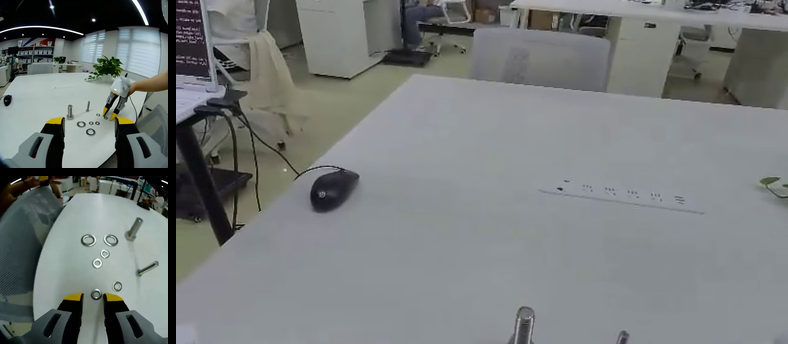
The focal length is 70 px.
Query: What is the distance between the camera and the large bolt at (134,228)? No need to be exact.
Result: 13 centimetres, roughly.
Query: What's the depth of the small bolt at (148,268) in this frame? No need to be exact.
Result: 9 centimetres.
Query: Is it pixel (132,270) or the worktop at (67,218) that's closer to the camera?
Result: The closer one is pixel (132,270).
Query: If I drew a straight line from the worktop at (67,218) to the small bolt at (148,268), how long would it be? No need to be exact.
Result: Approximately 26 centimetres.
Query: What is the distance between the camera and pixel (123,272)? No need to be exact.
Result: Its depth is about 13 centimetres.
Query: depth from camera for pixel (50,232)
No need to be exact.
Result: Roughly 20 centimetres.
Query: How far is the large bolt at (134,228) to pixel (123,272)? No need to be exact.
Result: Best guess: 10 centimetres.
